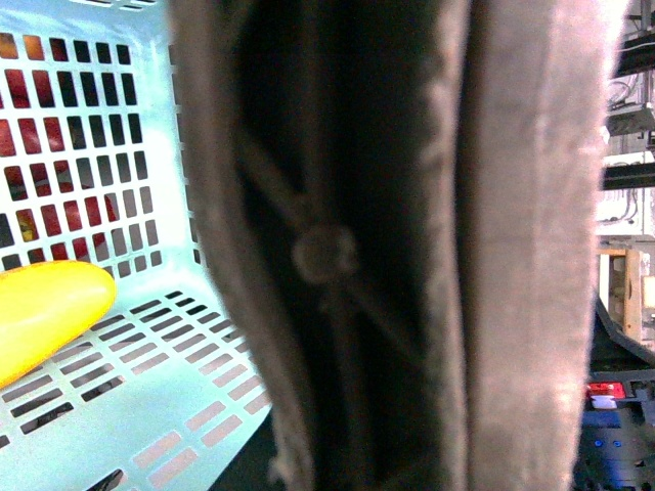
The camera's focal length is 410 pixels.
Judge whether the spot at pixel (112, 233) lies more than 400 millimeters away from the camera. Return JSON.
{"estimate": false}

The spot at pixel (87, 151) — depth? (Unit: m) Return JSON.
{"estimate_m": 0.286}

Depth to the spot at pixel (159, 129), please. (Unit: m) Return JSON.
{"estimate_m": 0.316}

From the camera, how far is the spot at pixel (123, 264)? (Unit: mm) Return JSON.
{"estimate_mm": 326}

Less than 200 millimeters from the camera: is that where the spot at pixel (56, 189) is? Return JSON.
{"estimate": false}

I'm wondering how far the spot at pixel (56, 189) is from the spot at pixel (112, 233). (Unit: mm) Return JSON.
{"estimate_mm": 51}

